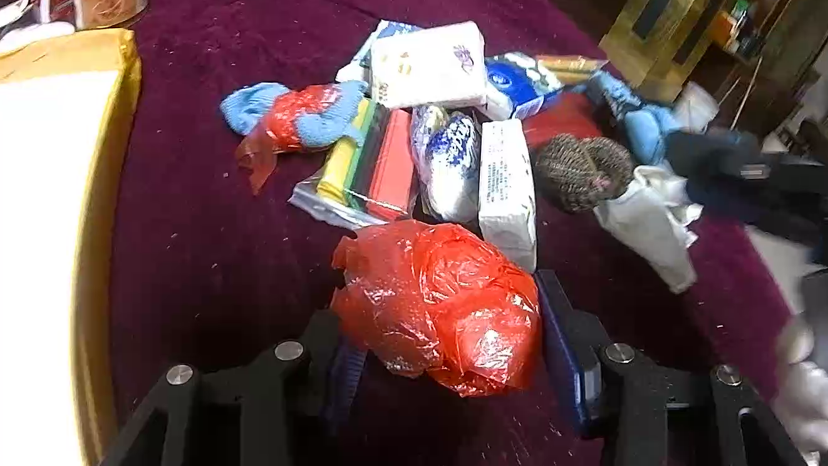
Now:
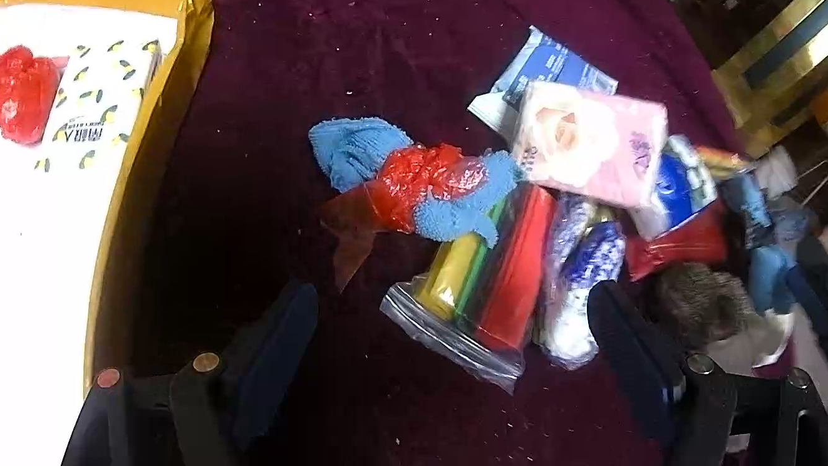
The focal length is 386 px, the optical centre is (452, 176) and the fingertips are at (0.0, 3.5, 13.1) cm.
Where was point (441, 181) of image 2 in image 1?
[309, 103]
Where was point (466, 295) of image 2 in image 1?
[350, 180]
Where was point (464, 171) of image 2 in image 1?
[324, 92]
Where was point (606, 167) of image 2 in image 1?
[440, 77]
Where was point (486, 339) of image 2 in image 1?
[375, 207]
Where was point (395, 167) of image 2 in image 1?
[278, 103]
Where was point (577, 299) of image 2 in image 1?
[439, 162]
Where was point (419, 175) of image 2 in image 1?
[294, 103]
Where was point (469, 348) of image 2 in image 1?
[364, 217]
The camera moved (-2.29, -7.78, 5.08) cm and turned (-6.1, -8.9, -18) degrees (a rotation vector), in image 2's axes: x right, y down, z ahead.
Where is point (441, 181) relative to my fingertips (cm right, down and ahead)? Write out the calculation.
Match in image 1: (309, 103)
Lens distortion: small
Corrected for the turn = (309, 103) rotated by (6.1, 8.9, 18) degrees = (405, 32)
Disparity in y = 32 - 181 = -149 px
Pixels from centre = 32 - 176 = -144 px
Depth = (focal length × move down - pixels from centre × move ahead) / disparity = (386 × (-7.78) - (-144) × 5.08) / (-149) = (-3003.08 - (-731.52)) / (-149) = -2271.56 / (-149) = 15.2 cm
Right of the camera = (x - centre x) × depth / focal length = (441 - 452) × 15.2 / 386 = -0.4 cm
Down from the camera = (y - centre y) × depth / focal length = (181 - 176) × 15.2 / 386 = 0.2 cm
From the fingertips = (right, down, depth) - fingertips = (-0.4, 0.2, 15.2) - (0.0, 3.5, 13.1) = (-0.4, -3.3, 2.1) cm
Between the fingers? no
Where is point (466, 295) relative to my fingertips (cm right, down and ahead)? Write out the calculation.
Match in image 1: (350, 180)
Lens distortion: small
Corrected for the turn = (350, 180) rotated by (6.1, 8.9, 18) degrees = (421, 118)
Disparity in y = 118 - 295 = -177 px
Pixels from centre = 118 - 176 = -58 px
Depth = (focal length × move down - pixels from centre × move ahead) / disparity = (386 × (-7.78) - (-58) × 5.08) / (-177) = (-3003.08 - (-294.64)) / (-177) = -2708.44 / (-177) = 15.3 cm
Right of the camera ≈ 0.6 cm
Down from the camera ≈ 4.9 cm
From the fingertips = (right, down, depth) - fingertips = (0.6, 4.9, 15.3) - (0.0, 3.5, 13.1) = (0.6, 1.4, 2.2) cm
Between the fingers? no
